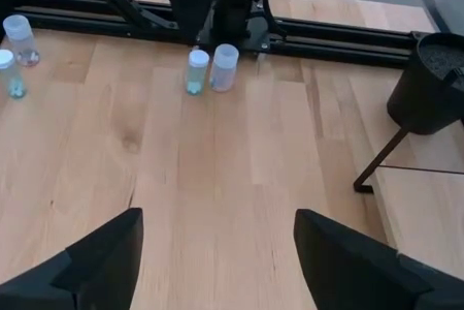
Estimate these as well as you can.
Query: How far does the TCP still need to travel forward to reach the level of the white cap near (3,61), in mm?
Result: About 338 mm along the axis.
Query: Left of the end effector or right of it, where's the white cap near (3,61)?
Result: Should be left.
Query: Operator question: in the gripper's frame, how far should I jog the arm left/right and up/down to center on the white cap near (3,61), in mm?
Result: Shift 239 mm to the left and 37 mm up.
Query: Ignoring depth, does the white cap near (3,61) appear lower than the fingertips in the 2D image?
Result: No.
